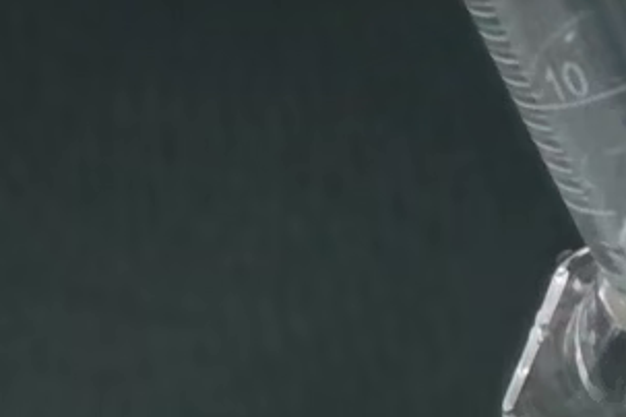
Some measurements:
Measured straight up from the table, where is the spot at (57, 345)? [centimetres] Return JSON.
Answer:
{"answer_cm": 0.0}
